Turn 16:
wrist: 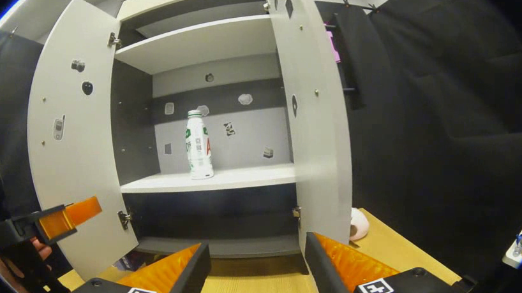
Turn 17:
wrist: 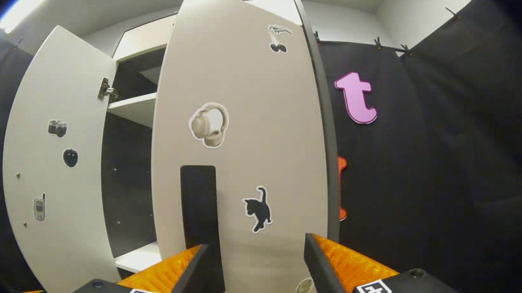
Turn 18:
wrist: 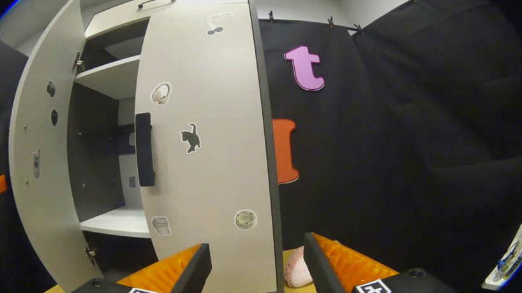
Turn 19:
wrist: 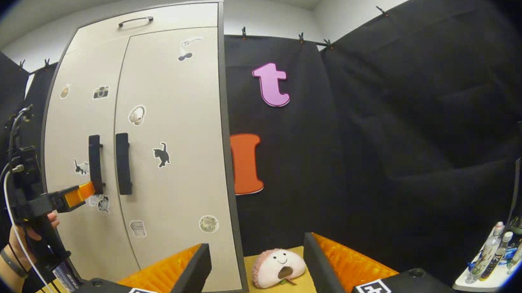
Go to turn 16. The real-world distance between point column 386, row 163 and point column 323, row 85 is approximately 35.0 inches.
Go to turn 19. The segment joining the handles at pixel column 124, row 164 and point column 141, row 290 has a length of 14.0 inches.
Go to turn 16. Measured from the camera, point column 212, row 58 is 26.0 inches away.
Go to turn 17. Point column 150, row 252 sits 18.6 inches from the camera.
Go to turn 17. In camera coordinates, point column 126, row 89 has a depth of 19.0 inches.
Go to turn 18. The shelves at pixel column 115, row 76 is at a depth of 17.1 inches.
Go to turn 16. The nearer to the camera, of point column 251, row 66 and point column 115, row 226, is point column 115, row 226.
